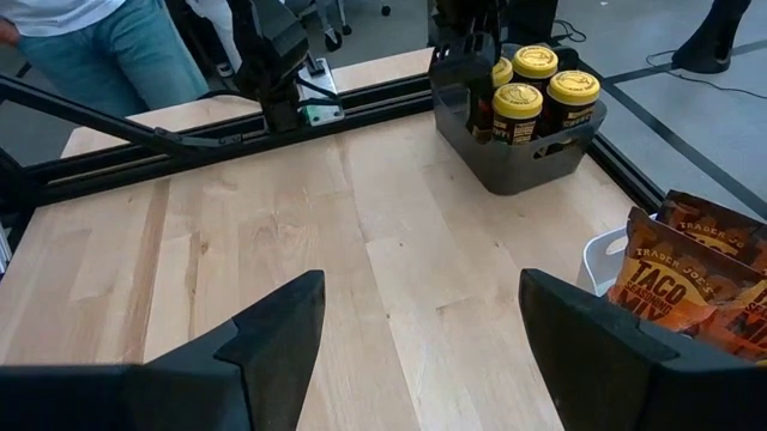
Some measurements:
For the fingers to line up with the grey bin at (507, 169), the hand should shift 0.121m right.
The side offset from the fingertips to the carried packet at (680, 279) works out to 0.191m right.
The forward offset of the carried packet at (680, 279) from the gripper's fingertips along the gripper's axis is 0.135m.
